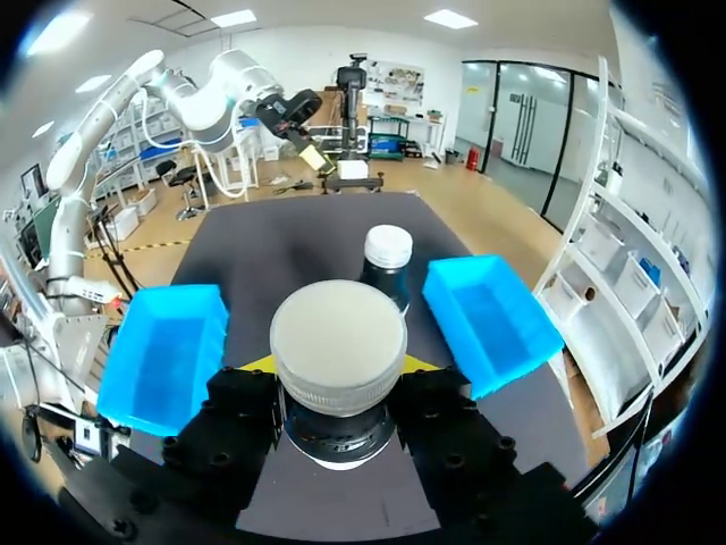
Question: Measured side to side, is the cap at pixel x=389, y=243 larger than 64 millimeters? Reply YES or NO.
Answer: NO

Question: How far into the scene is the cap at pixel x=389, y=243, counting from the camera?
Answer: In camera coordinates, the cap at pixel x=389, y=243 has a depth of 197 millimeters.

